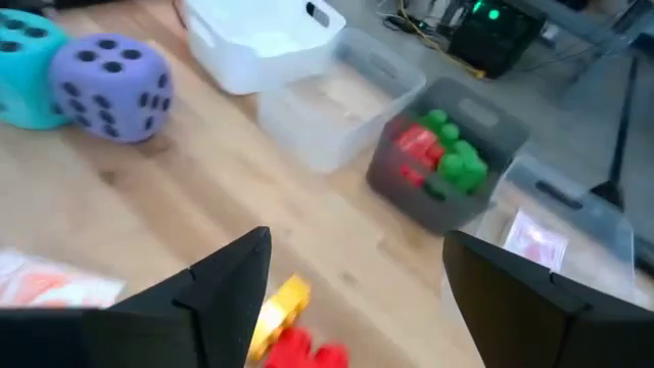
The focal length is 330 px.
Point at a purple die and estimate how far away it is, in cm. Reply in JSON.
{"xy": [109, 73], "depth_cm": 29.6}
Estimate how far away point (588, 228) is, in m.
0.43
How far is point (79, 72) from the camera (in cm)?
28.9
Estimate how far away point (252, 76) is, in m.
0.42
